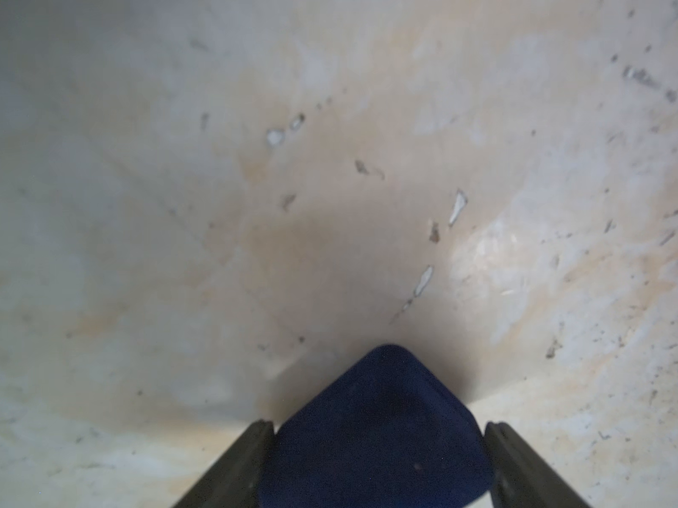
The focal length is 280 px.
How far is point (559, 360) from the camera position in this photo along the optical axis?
0.294 ft

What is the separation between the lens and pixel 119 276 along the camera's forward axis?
0.080 m

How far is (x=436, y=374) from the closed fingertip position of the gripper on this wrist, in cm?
2.8

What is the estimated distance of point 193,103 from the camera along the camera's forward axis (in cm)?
6.6

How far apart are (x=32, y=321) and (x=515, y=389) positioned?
0.148m

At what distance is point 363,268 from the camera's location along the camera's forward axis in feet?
0.257

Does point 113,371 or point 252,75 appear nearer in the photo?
point 252,75

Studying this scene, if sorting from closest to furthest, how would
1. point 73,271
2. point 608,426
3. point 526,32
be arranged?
point 526,32 < point 73,271 < point 608,426

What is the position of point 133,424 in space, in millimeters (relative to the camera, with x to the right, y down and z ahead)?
(-67, 53, 99)

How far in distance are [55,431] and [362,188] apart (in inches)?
4.81

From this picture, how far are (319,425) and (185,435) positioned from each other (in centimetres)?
4.8

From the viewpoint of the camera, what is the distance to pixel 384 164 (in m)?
0.069

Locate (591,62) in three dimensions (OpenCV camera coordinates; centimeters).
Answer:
(5.7, -4.1, 6.0)

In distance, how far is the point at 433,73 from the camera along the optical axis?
0.204 ft

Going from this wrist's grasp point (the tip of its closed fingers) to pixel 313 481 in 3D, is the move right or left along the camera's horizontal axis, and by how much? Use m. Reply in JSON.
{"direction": "left", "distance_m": 0.018}

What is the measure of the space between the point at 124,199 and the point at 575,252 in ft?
0.390

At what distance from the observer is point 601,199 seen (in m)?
0.070

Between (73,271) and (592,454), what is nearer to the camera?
(73,271)

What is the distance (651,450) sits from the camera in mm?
107

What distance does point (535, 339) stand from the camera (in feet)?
0.283

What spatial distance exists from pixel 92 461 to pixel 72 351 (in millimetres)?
46

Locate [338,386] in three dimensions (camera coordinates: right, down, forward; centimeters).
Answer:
(0.0, 4.0, 9.0)

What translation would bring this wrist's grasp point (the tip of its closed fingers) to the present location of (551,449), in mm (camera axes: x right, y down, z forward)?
(78, 21, 14)

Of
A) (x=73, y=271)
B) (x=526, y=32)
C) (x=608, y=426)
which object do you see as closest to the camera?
(x=526, y=32)

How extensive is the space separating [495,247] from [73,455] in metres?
0.152

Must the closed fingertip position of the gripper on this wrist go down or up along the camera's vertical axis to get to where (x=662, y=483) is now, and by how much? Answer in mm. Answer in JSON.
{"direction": "down", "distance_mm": 50}

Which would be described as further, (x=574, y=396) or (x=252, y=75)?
(x=574, y=396)
